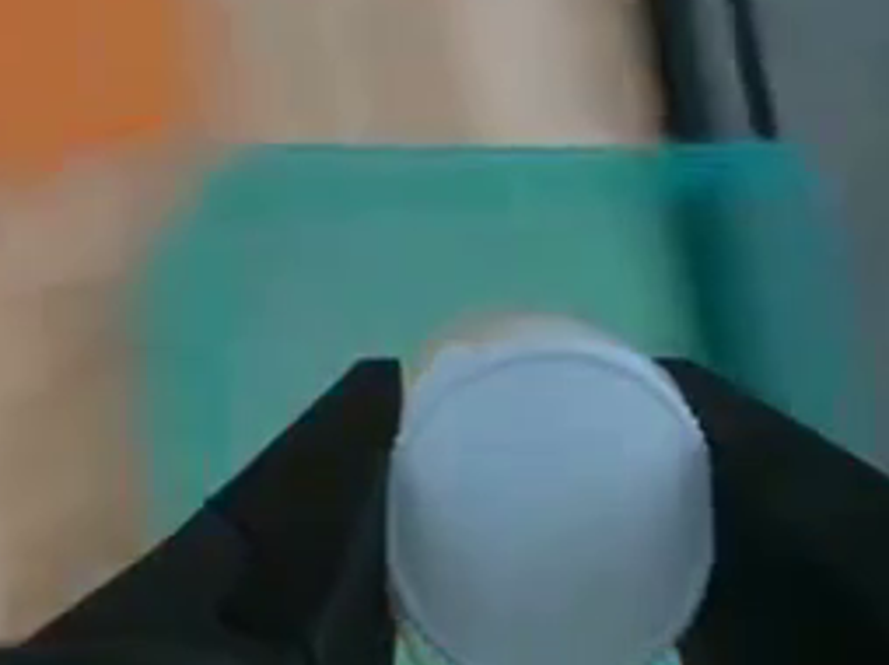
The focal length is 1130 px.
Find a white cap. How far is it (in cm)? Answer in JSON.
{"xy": [551, 537], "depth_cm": 8.2}
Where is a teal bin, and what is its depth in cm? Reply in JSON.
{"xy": [341, 253], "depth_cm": 37.7}
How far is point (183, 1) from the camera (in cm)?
35.9
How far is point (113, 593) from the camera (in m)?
0.065
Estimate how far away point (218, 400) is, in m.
0.341
